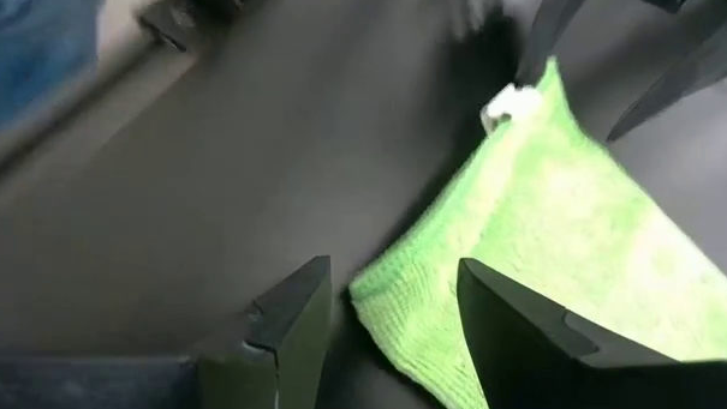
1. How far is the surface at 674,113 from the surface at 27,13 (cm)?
33.4 cm
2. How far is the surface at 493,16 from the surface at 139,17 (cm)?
17.4 cm
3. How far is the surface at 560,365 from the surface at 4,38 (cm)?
16.9 cm
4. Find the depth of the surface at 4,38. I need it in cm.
11.7 cm
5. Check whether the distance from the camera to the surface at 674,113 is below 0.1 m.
no
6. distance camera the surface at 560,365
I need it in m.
0.061 m
